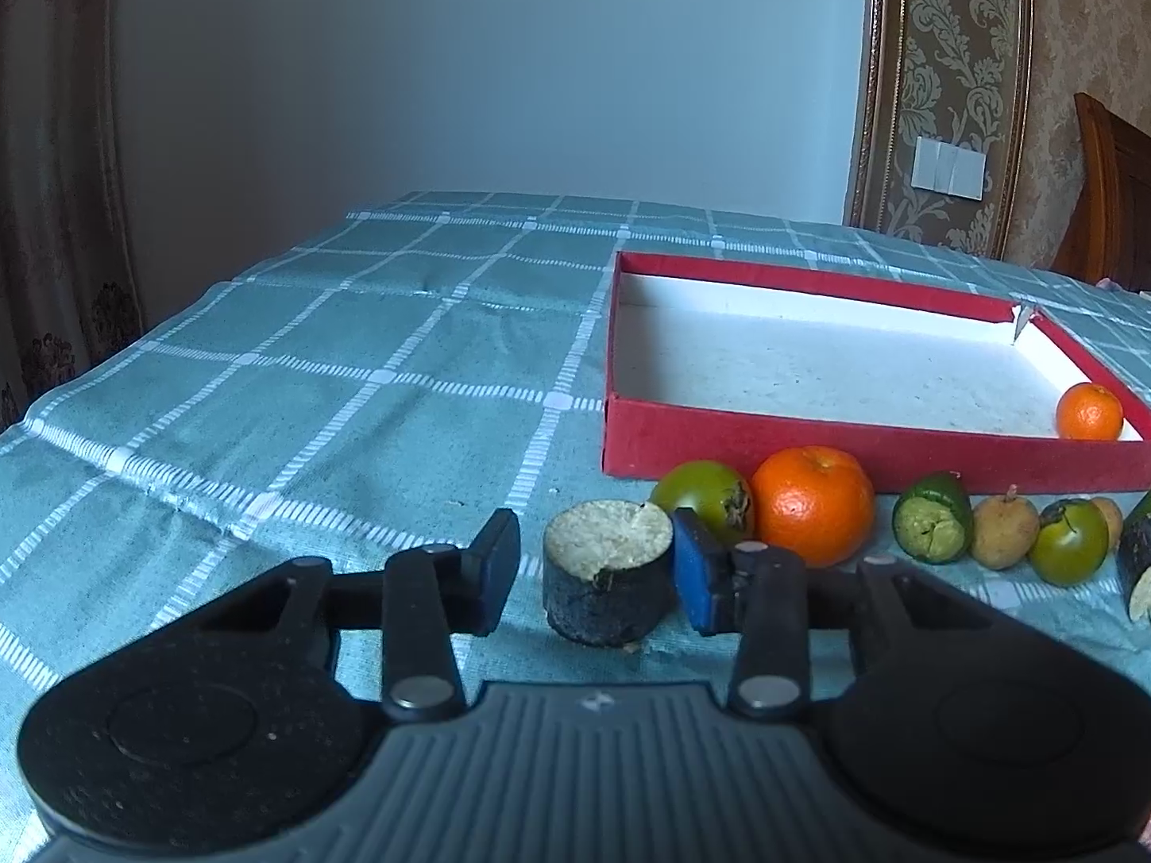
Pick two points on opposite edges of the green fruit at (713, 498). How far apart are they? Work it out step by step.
Actual span ≈ 3.1 cm
Opposite edges: (668, 474), (754, 520)
Apparent span = sqrt((754 - 668)^2 + (520 - 474)^2) = 98 px
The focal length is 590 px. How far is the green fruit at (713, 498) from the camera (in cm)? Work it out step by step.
Depth = focal length * actual span / apparent span = 590 * 3.1 / 98 = 18.7 cm
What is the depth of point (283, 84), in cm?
74.0
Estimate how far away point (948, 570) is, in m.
0.178
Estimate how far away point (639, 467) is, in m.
0.215
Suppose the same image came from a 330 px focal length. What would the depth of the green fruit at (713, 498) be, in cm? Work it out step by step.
Depth = focal length * actual span / apparent span = 330 * 3.1 / 98 = 10.4 cm
